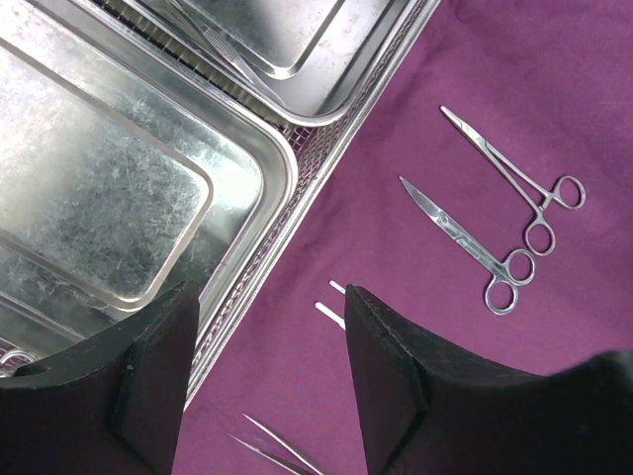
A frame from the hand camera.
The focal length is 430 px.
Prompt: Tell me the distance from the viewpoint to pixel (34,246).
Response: 22.4 centimetres

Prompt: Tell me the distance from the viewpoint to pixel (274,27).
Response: 26.4 centimetres

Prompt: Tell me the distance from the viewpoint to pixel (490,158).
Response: 32.5 centimetres

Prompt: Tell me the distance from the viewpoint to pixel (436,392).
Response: 6.6 centimetres

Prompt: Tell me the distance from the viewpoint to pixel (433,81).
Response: 30.7 centimetres

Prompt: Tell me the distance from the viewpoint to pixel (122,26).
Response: 19.4 centimetres

